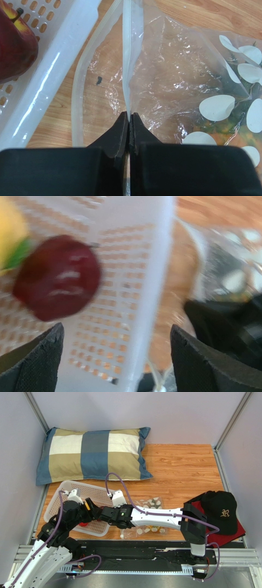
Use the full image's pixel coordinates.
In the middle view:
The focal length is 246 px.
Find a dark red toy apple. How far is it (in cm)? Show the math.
Position in the image: (57, 277)
Opposite edges: (29, 309), (90, 247)
Size in pixels = sqrt((90 - 29)**2 + (309 - 247)**2) = 87 px
Real size ~ 8.2 cm
Distance = focal length * real size / size in pixels = 246 * 8.2 / 87 = 23.2 cm
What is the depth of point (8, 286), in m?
0.256
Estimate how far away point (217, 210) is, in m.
0.428
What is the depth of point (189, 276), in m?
0.401
